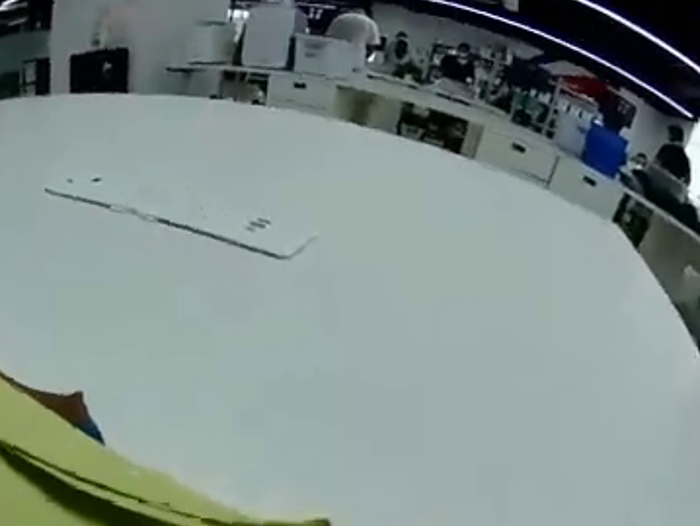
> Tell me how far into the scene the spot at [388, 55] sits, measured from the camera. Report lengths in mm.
The depth is 5240 millimetres.
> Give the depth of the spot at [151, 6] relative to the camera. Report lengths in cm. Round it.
Estimated at 214 centimetres.
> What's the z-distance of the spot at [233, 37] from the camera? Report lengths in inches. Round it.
It's about 89 inches away.
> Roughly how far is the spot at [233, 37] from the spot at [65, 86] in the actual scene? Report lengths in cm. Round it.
Around 129 centimetres.
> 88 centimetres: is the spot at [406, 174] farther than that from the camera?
No
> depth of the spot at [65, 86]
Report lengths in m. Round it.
2.28 metres, roughly.
